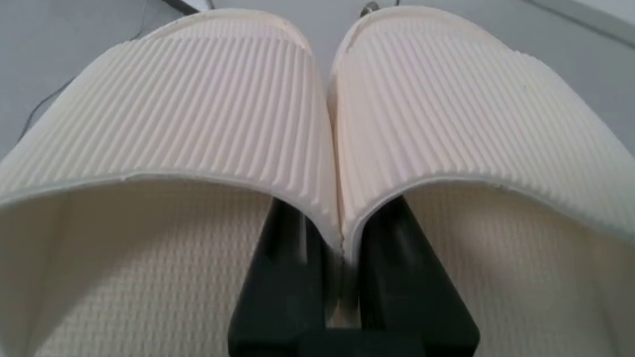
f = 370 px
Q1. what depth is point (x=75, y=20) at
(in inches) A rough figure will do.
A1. 52 inches.

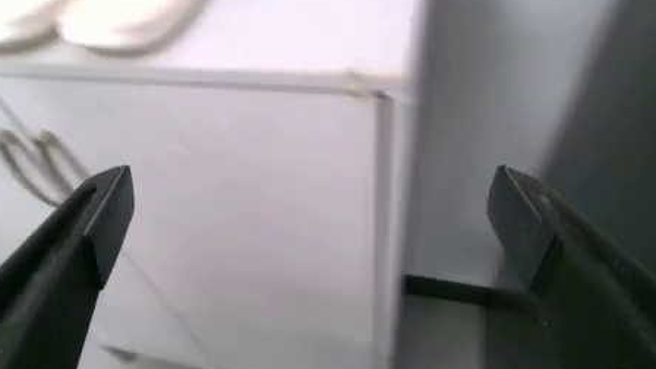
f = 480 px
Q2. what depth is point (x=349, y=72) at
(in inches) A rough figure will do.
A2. 11 inches.

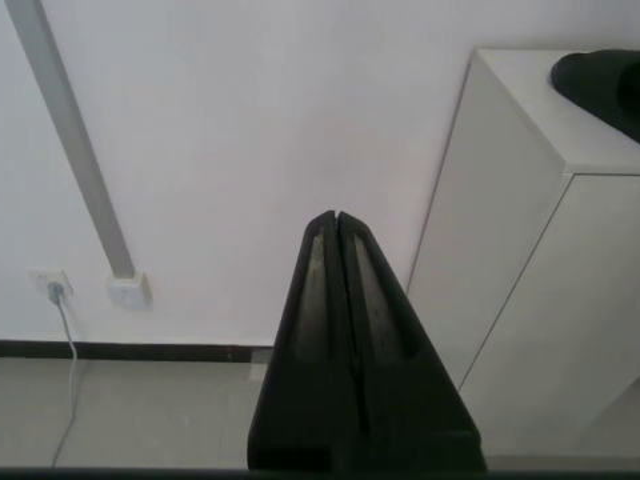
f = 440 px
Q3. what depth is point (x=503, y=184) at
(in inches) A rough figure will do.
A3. 21 inches.

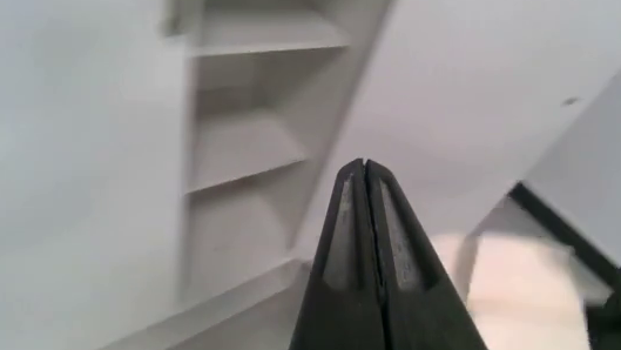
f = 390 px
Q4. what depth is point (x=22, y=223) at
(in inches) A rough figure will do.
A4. 13 inches.

